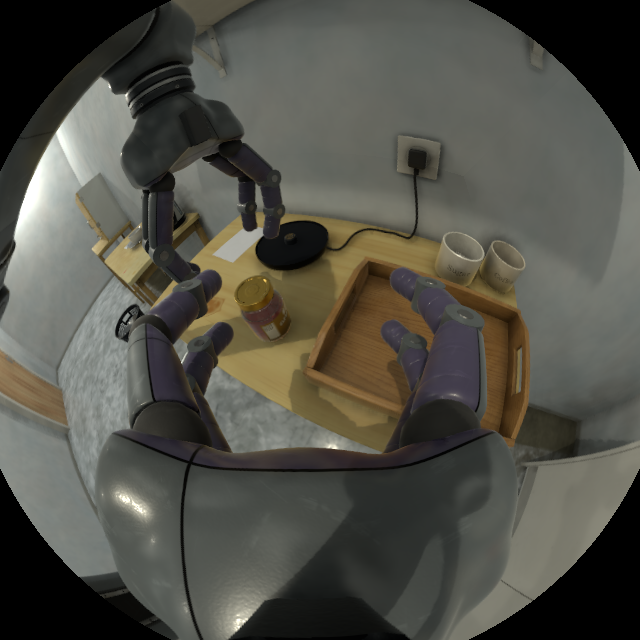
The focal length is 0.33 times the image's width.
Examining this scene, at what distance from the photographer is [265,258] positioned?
456 millimetres

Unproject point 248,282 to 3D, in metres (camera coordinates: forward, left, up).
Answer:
(0.301, 0.106, 0.056)

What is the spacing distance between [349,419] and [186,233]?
3.206 ft

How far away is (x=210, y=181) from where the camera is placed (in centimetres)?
58.9

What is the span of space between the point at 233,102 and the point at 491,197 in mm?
652

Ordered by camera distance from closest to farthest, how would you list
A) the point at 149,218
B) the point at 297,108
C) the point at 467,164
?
the point at 149,218 < the point at 467,164 < the point at 297,108

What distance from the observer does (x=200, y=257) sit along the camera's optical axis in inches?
21.36

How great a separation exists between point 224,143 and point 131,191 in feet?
5.127

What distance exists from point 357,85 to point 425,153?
19.1 cm

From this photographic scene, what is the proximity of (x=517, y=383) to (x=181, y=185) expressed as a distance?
124.1cm

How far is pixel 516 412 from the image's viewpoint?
182 millimetres

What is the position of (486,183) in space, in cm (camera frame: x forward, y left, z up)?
(26.4, -32.8, 26.9)

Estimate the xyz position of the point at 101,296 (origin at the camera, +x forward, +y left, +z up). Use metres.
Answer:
(2.073, 3.465, 0.373)

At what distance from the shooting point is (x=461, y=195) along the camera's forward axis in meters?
0.319

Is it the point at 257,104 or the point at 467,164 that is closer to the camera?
the point at 467,164

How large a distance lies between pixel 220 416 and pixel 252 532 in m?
1.244

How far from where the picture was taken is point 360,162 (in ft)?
1.220

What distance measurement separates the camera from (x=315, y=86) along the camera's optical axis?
242 mm

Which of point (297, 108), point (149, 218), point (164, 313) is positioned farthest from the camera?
point (297, 108)

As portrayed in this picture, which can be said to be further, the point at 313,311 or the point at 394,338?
the point at 313,311

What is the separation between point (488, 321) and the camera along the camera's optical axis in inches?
11.91

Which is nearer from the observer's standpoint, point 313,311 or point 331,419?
point 331,419

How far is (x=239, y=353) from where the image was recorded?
13.80 inches
